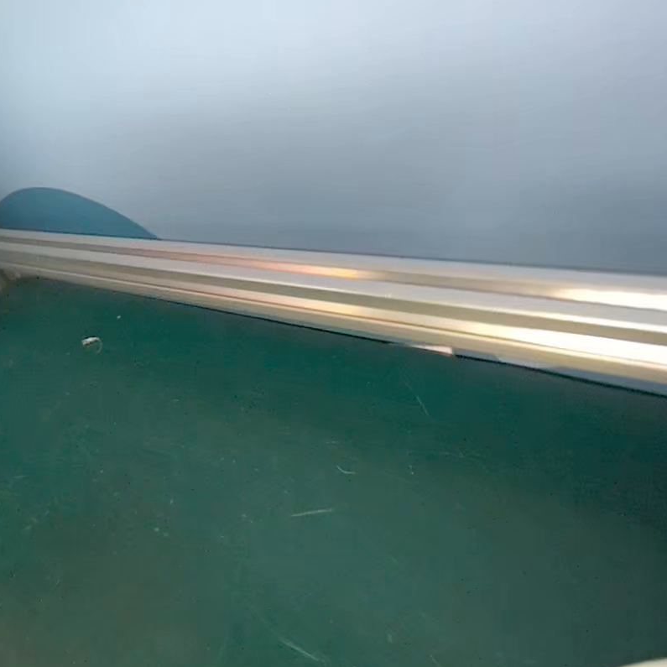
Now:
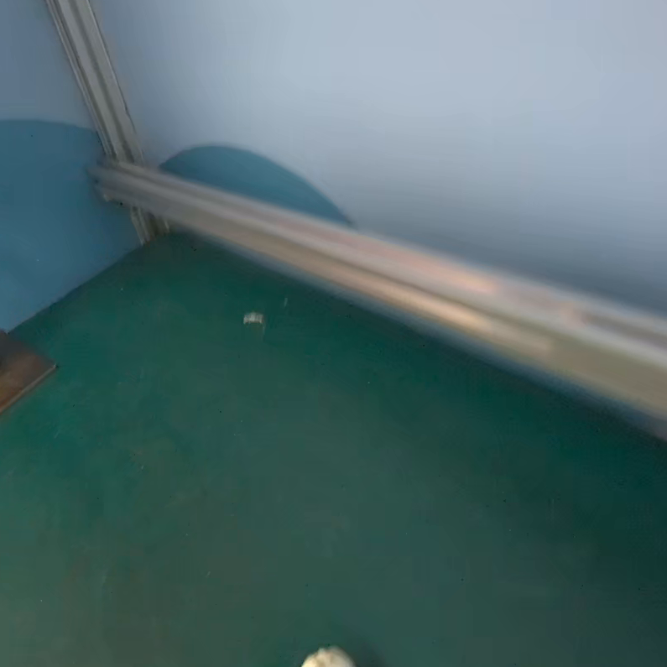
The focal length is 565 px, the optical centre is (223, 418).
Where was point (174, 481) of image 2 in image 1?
[28, 509]
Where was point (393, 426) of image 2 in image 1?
[209, 405]
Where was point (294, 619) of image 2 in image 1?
[131, 600]
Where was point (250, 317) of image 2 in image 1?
[88, 340]
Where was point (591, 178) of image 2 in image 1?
[291, 150]
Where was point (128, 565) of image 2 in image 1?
out of view
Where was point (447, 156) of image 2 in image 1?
[190, 157]
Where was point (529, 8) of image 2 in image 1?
[195, 21]
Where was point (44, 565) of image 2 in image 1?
out of view
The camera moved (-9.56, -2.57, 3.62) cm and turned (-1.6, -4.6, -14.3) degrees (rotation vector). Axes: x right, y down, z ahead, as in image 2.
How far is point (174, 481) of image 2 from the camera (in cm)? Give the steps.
In image 1: (28, 509)
Lens distortion: small
With the camera's turn undone = (28, 509) rotated by (1.6, 4.6, 14.3) degrees = (64, 447)
Parallax in x = 64 − 174 = -110 px
Pixels from centre = 64 − 223 = -159 px
Depth = (focal length × move right − pixels from centre × move ahead) ÷ parallax = (565 × (-9.56) − (-159) × 3.62) ÷ (-110) = (-5401.4 − (-575.58)) ÷ (-110) = -4825.82 ÷ (-110) = 43.9 cm
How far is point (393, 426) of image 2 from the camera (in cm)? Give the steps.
In image 1: (209, 405)
Lens distortion: small
With the camera's turn undone = (209, 405) rotated by (1.6, 4.6, 14.3) degrees = (260, 392)
Parallax in x = 260 − 393 = -133 px
Pixels from centre = 260 − 223 = 37 px
Depth = (focal length × move right − pixels from centre × move ahead) ÷ parallax = (565 × (-9.56) − 37 × 3.62) ÷ (-133) = (-5401.4 − 133.94) ÷ (-133) = -5535.34 ÷ (-133) = 41.6 cm
